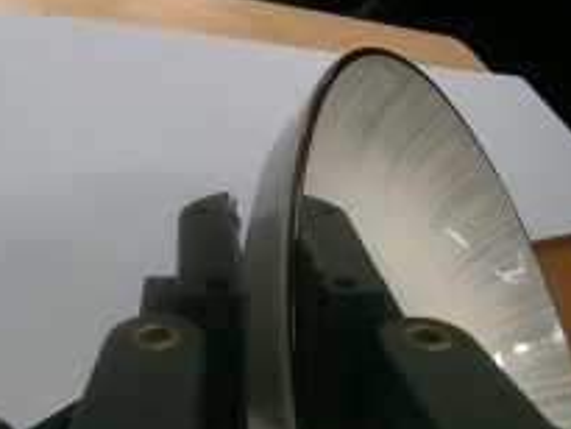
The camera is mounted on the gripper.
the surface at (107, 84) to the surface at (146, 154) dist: 5.5 centimeters
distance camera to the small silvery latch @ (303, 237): not in frame
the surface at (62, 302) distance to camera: 23.9 centimeters
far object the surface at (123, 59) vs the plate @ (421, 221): the surface at (123, 59)
